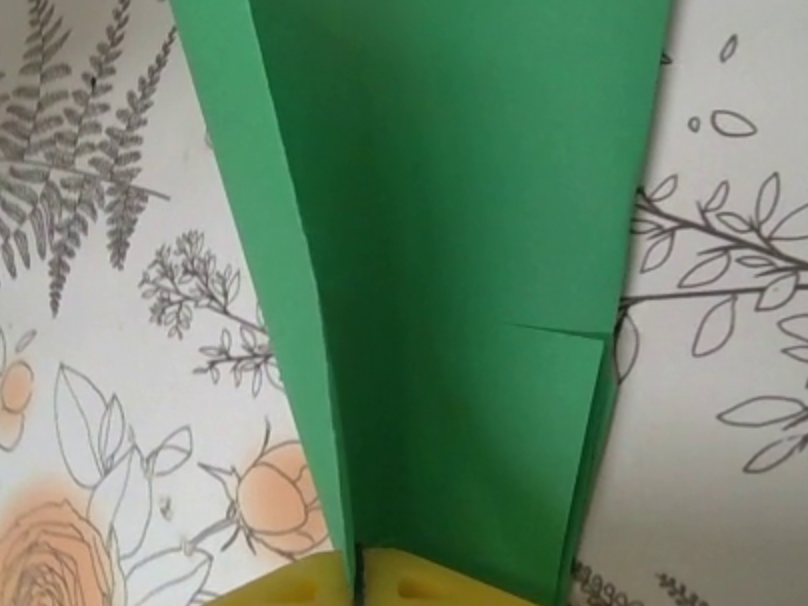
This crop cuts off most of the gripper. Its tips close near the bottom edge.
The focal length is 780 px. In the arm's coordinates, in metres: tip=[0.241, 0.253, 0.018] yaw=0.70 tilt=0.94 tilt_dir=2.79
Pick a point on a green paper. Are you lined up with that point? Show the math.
Green paper: pixel (443, 173)
Going straight down, the gripper lands at: (392, 587)
Offset right in the image ≈ 0.015 m
Offset up in the image ≈ 0.052 m
Image right, in the arm's axes = (cos(yaw), sin(yaw)) = (cos(0.70), sin(0.70)) = (0.765, 0.644)
Image up, in the arm's axes = (-sin(yaw), cos(yaw)) = (-0.644, 0.765)
Move = offset right · image right + offset up · image up = 0.015 · (0.765, 0.644) + 0.052 · (-0.644, 0.765) = (-0.022, 0.049) m
Target = tip + move = (0.241, 0.253) + (-0.022, 0.049) = (0.219, 0.302) m
Distance to move = √((-0.022)² + 0.049²) = 0.054 m
Lined up (within 0.02 m)? 0.054 ≥ 0.02, so no
